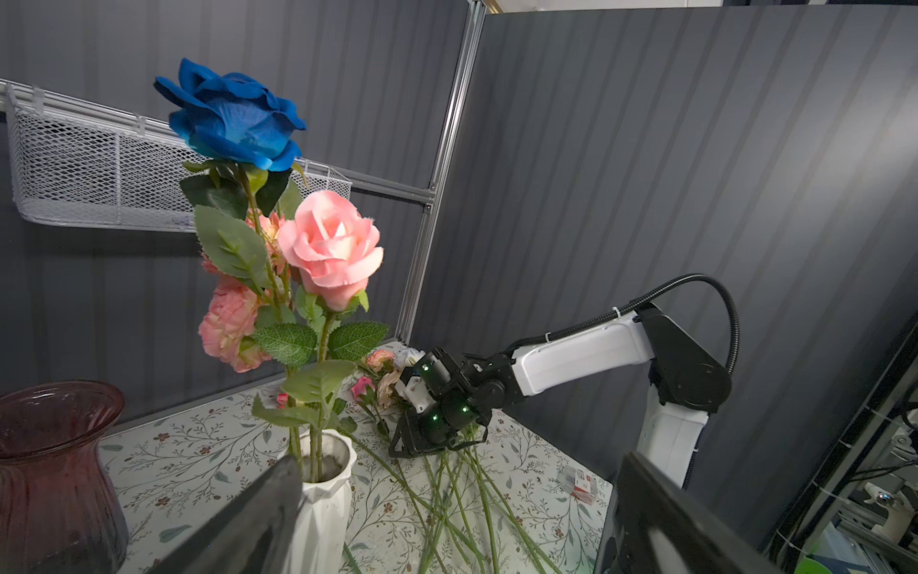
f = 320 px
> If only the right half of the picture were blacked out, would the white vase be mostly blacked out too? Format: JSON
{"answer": "no"}
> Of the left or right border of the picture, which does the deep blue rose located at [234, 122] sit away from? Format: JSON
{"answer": "right"}
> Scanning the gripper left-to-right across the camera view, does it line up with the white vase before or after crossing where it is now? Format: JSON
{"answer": "before"}
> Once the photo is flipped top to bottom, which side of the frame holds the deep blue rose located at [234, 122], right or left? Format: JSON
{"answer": "left"}
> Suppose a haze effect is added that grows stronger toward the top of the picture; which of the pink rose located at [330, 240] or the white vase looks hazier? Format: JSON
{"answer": "the pink rose"}
